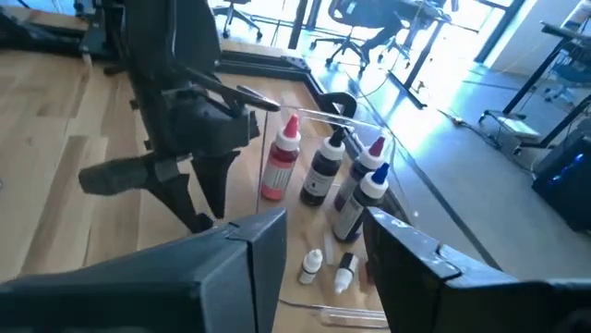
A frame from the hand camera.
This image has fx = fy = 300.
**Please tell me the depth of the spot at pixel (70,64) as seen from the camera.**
0.50 metres.

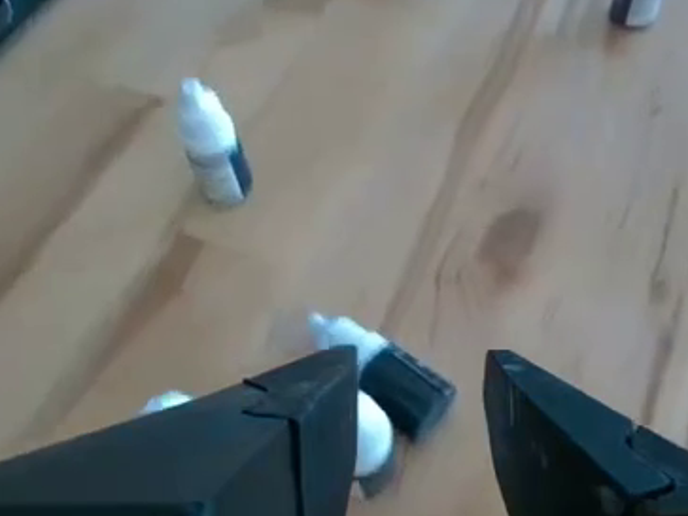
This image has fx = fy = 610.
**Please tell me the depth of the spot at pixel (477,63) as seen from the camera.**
0.26 metres.

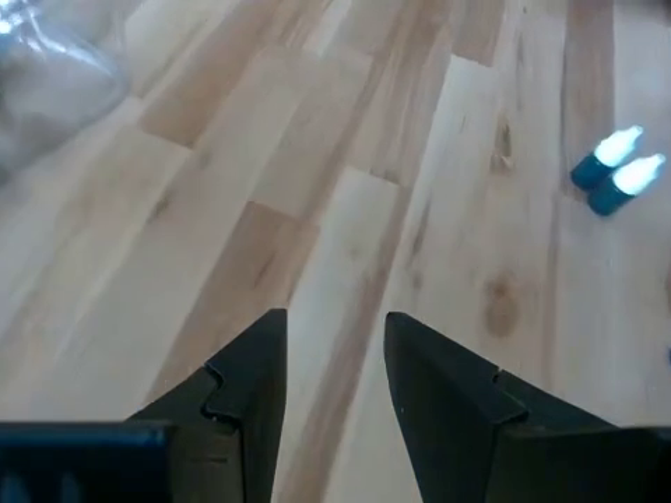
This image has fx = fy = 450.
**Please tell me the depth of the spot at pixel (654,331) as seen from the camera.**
0.27 metres.

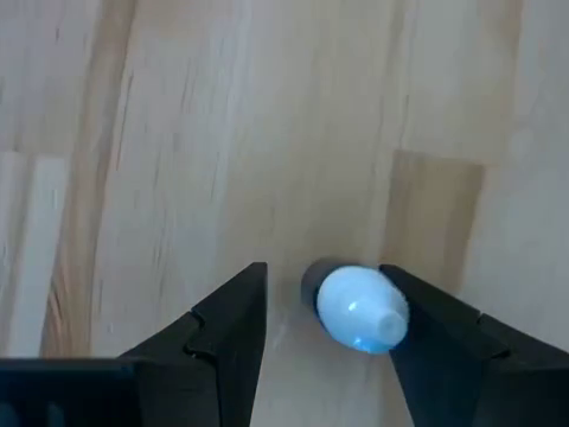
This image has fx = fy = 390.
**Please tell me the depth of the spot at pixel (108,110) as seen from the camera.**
0.11 metres.

